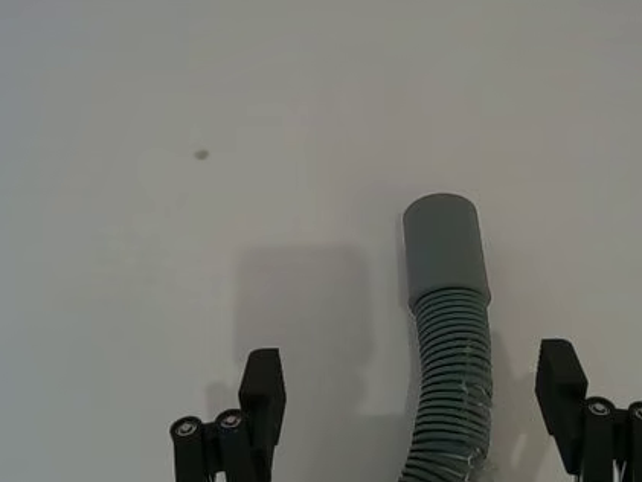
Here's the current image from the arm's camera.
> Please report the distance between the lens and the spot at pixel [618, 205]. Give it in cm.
21.9 cm.
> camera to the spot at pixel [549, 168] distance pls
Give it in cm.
22.9 cm.
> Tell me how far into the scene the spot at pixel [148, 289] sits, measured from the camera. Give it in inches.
8.6 in.
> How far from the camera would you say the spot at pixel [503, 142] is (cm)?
23.7 cm.
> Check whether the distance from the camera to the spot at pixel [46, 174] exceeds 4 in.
Yes.
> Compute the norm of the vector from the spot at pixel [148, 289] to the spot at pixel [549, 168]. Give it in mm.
157 mm.
